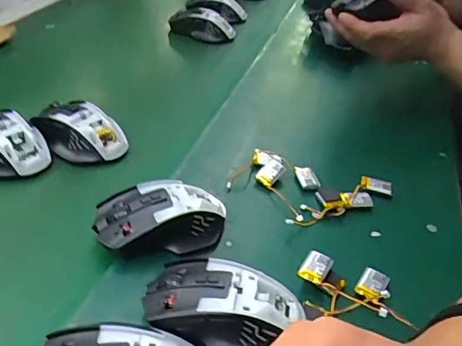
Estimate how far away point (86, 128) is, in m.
0.482
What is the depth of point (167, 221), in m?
0.379
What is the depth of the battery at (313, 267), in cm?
38.2
